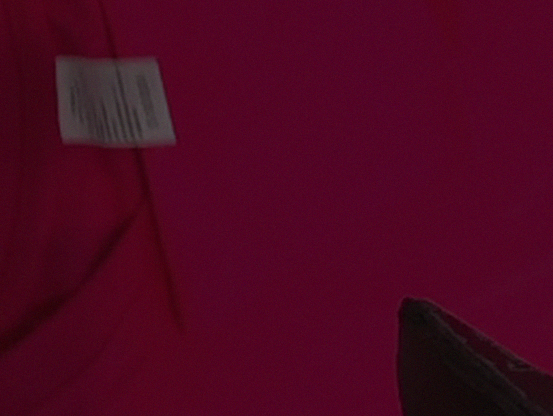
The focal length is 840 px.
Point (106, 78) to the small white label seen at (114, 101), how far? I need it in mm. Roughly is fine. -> 7 millimeters
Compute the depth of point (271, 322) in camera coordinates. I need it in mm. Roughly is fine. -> 322 millimeters
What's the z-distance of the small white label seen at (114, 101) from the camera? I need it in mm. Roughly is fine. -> 240 millimeters
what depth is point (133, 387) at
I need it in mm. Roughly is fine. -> 285 millimeters
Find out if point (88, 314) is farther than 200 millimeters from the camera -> Yes
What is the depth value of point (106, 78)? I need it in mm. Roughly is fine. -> 239 millimeters
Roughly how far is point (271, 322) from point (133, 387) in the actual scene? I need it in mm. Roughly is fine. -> 62 millimeters
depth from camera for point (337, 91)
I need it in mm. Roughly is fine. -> 327 millimeters
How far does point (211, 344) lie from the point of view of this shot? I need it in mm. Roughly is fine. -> 304 millimeters
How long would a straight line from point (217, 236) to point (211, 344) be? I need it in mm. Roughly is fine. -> 40 millimeters
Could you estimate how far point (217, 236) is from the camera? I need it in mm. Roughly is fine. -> 296 millimeters
